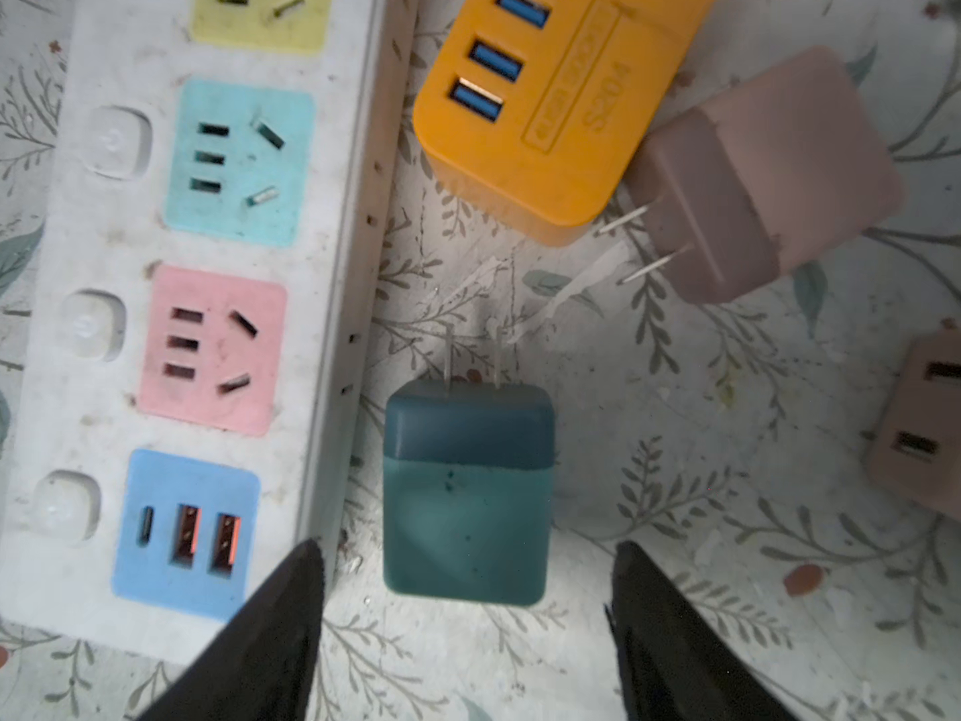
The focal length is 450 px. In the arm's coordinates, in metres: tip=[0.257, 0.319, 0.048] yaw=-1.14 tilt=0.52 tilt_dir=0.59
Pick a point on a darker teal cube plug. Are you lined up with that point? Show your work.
Darker teal cube plug: at (467, 494)
Spot straight below the gripper: (477, 545)
Error right in the picture ≈ -0.002 m
Error up in the picture ≈ 0.011 m
Picture right, in the arm's axes = (cos(yaw), sin(yaw)) = (cos(-1.14), sin(-1.14)) = (0.418, -0.909)
Picture up, in the arm's axes = (-sin(yaw), cos(yaw)) = (0.909, 0.418)
Move = error right × picture right + error up × picture up = -0.002 × (0.418, -0.909) + 0.011 × (0.909, 0.418) = (0.009, 0.006) m
Goal = tip + move = (0.257, 0.319) + (0.009, 0.006) = (0.266, 0.325) m
Length of the move = √(0.009² + 0.006²) = 0.011 m
Lined up (within 0.02 m)? 0.011 < 0.02, so yes
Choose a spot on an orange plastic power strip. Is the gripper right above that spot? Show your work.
Orange plastic power strip: at (543, 92)
Spot straight below the gripper: (477, 545)
Error right in the picture ≈ 0.015 m
Error up in the picture ≈ 0.097 m
Picture right, in the arm's axes = (cos(yaw), sin(yaw)) = (cos(-1.14), sin(-1.14)) = (0.418, -0.909)
Picture up, in the arm's axes = (-sin(yaw), cos(yaw)) = (0.909, 0.418)
Move = error right × picture right + error up × picture up = 0.015 × (0.418, -0.909) + 0.097 × (0.909, 0.418) = (0.094, 0.027) m
Goal = tip + move = (0.257, 0.319) + (0.094, 0.027) = (0.351, 0.346) m
Length of the move = √(0.094² + 0.027²) = 0.098 m
Lined up (within 0.02 m)? 0.098 ≥ 0.02, so no
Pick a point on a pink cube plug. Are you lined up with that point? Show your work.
Pink cube plug: at (768, 173)
Spot straight below the gripper: (477, 545)
Error right in the picture ≈ 0.064 m
Error up in the picture ≈ 0.080 m
Picture right, in the arm's axes = (cos(yaw), sin(yaw)) = (cos(-1.14), sin(-1.14)) = (0.418, -0.909)
Picture up, in the arm's axes = (-sin(yaw), cos(yaw)) = (0.909, 0.418)
Move = error right × picture right + error up × picture up = 0.064 × (0.418, -0.909) + 0.080 × (0.909, 0.418) = (0.099, -0.025) m
Goal = tip + move = (0.257, 0.319) + (0.099, -0.025) = (0.356, 0.294) m
Length of the move = √(0.099² + (-0.025)²) = 0.102 m
Lined up (within 0.02 m)? 0.102 ≥ 0.02, so no
